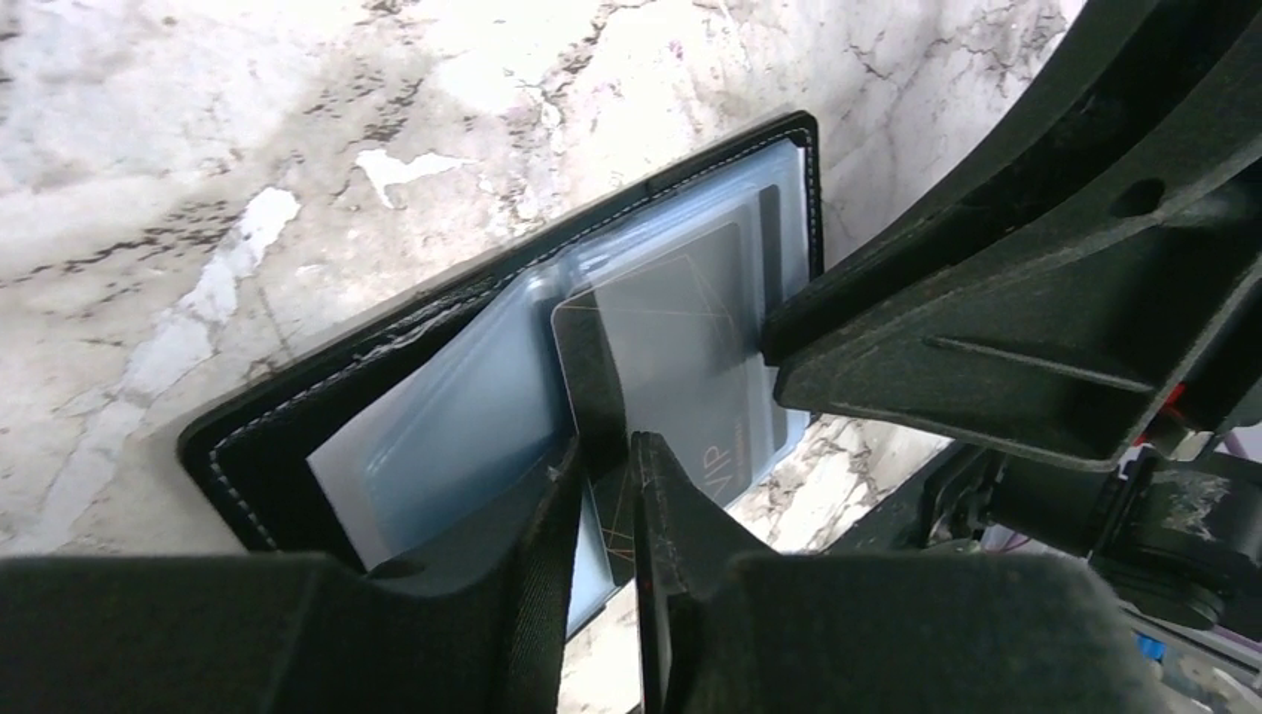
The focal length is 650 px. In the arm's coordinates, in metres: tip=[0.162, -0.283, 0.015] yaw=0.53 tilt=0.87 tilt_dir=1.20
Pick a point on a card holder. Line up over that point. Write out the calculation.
Card holder: at (247, 445)
Where the gripper would land: (598, 441)
Offset right in the image: about -0.068 m
Offset up in the image: about 0.024 m
Image right, in the arm's axes = (cos(yaw), sin(yaw)) = (cos(0.53), sin(0.53)) = (0.863, 0.506)
Image up, in the arm's axes = (-sin(yaw), cos(yaw)) = (-0.506, 0.863)
Move = offset right * image right + offset up * image up = -0.068 * (0.863, 0.506) + 0.024 * (-0.506, 0.863) = (-0.071, -0.014) m
New position = tip + move = (0.162, -0.283) + (-0.071, -0.014) = (0.091, -0.297) m
Distance to move = sqrt((-0.071)^2 + (-0.014)^2) = 0.072 m
Lined up already (within 0.02 m)? 0.072 >= 0.02, so no
